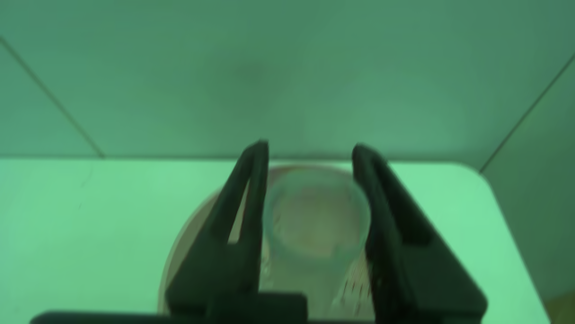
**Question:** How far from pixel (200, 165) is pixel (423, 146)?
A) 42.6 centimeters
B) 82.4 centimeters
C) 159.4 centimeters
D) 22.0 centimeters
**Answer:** D

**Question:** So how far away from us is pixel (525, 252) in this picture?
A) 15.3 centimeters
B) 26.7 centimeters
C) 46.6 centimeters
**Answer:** C

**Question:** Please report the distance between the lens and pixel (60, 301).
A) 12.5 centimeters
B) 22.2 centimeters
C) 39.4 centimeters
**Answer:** B

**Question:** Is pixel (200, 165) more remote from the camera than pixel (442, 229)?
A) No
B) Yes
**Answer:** B

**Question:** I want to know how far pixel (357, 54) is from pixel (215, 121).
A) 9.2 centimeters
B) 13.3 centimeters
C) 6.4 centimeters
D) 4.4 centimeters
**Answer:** B

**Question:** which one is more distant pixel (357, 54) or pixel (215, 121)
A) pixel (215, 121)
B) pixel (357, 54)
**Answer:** A

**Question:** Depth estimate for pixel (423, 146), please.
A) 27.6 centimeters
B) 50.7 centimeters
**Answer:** A

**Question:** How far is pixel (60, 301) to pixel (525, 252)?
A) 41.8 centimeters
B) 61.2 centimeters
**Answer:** B

